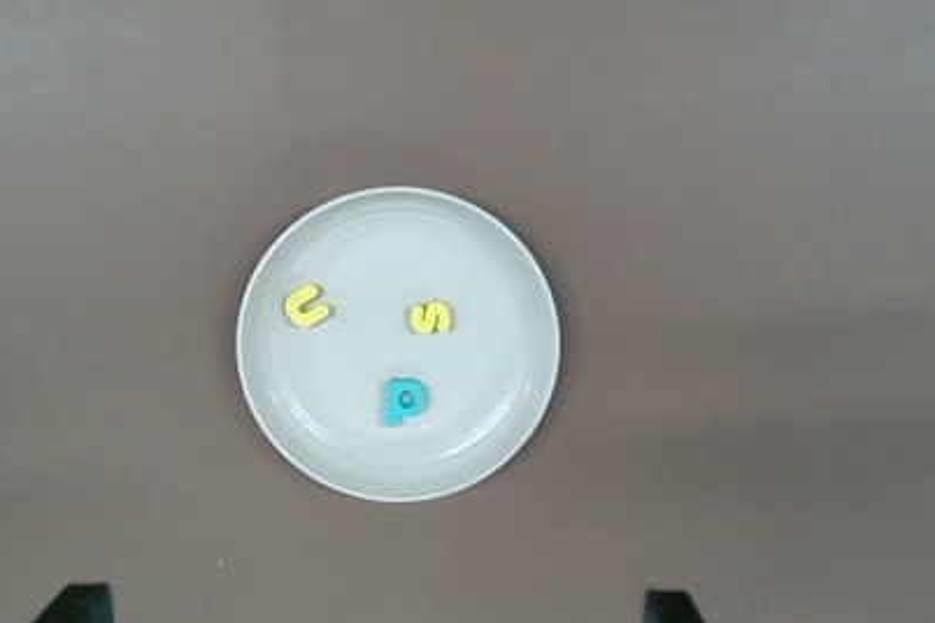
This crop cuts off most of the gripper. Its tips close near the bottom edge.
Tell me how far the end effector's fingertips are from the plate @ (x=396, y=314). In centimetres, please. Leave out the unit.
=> 40.5
